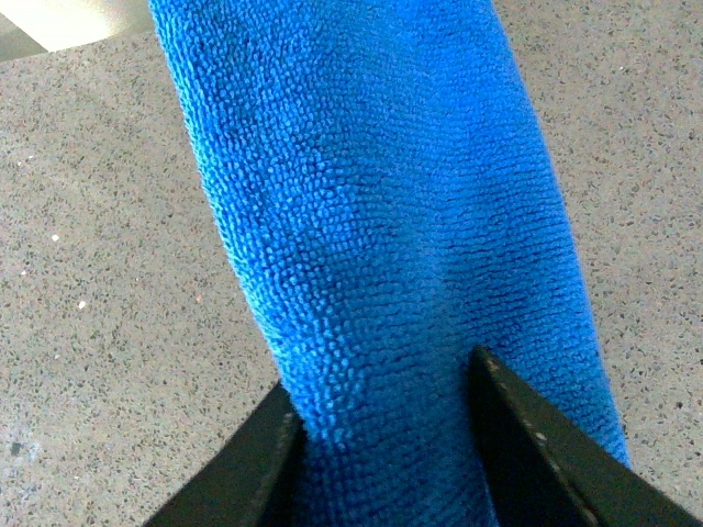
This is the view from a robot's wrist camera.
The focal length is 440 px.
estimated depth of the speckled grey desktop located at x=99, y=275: 27.1 centimeters.
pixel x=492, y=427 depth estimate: 8.4 centimeters.
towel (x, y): x=374, y=209
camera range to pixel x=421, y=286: 8.8 centimeters.
